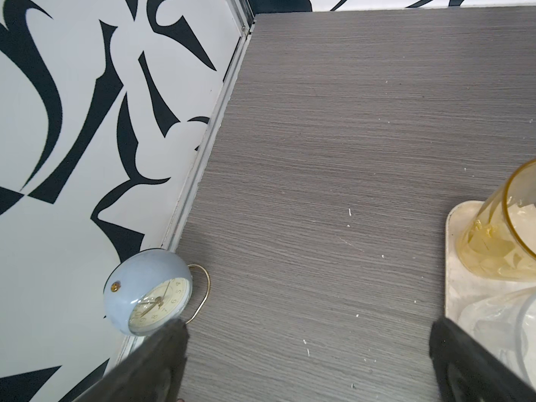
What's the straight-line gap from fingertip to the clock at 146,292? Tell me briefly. 0.240m, roughly.
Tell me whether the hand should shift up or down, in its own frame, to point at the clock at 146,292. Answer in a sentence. Move down.
